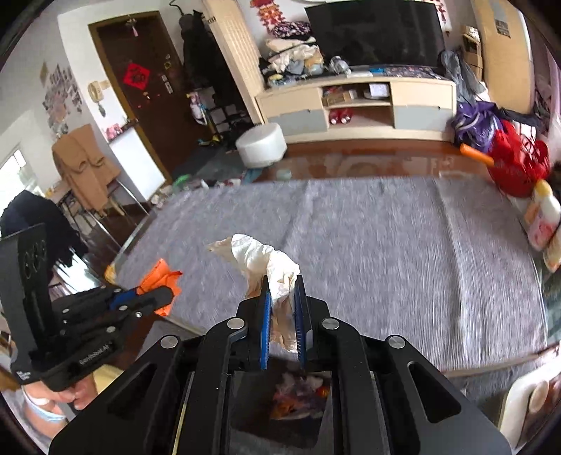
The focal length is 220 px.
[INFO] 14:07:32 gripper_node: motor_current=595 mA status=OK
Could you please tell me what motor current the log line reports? The log line reports a motor current of 595 mA.
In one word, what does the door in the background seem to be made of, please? Wood
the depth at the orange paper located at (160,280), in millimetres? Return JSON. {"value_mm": 165}
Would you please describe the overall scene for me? This is a cluttered indoor room seen from above a table with a grey covering, with gripper jaws reaching in from the bottom edge. Small crumpled pieces lie near the gripper, and a person's hand is visible at the lower left. In the background there are a cabinet with a screen on it, a brown door and a folding chair.
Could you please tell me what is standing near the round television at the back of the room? The television at the back is actually rectangular, and it stands on a light-coloured cabinet with assorted items around it.
